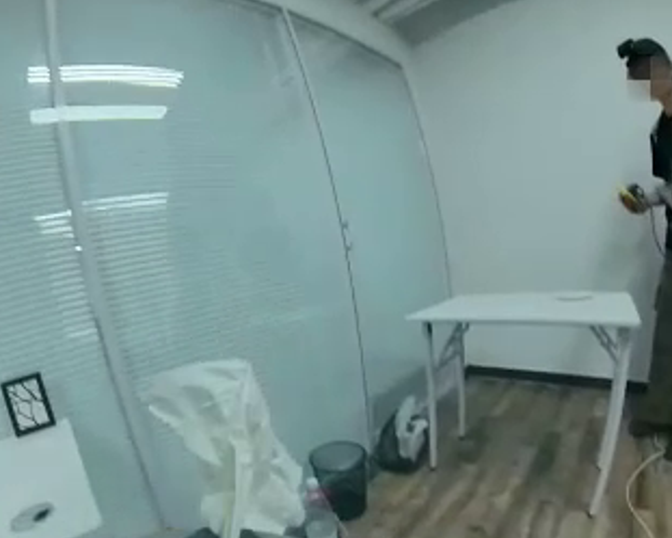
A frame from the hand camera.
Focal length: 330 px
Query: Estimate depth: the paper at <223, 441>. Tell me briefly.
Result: About 0.3 feet from the camera.
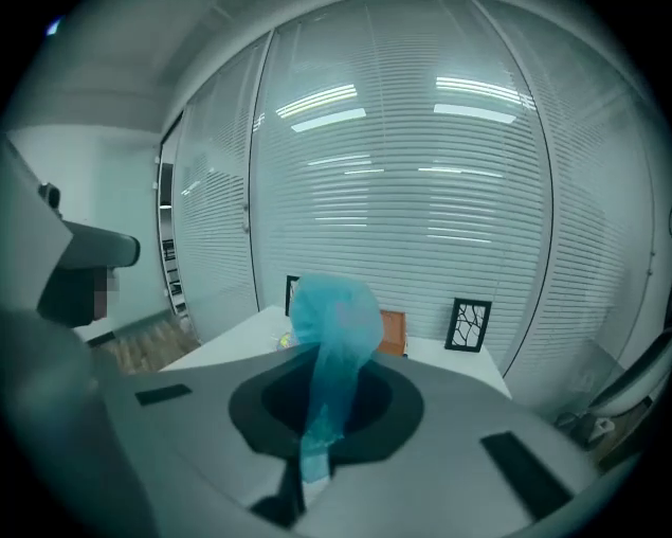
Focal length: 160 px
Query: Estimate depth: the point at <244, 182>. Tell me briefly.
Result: About 1.9 feet from the camera.
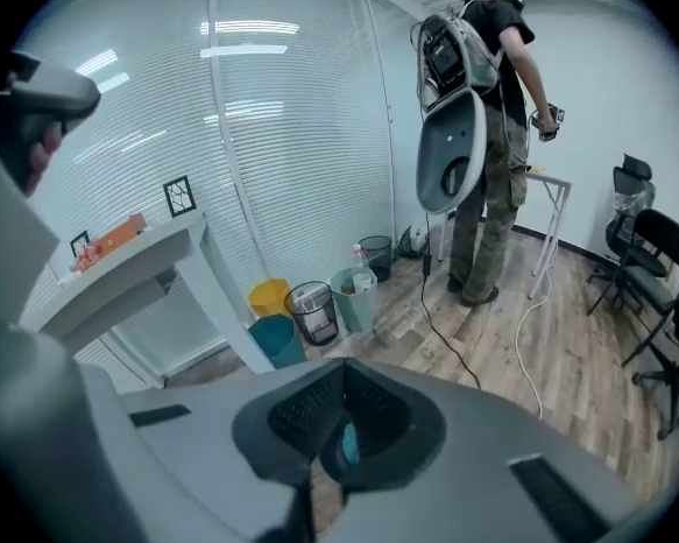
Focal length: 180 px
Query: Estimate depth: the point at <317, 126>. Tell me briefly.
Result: About 2.6 feet from the camera.
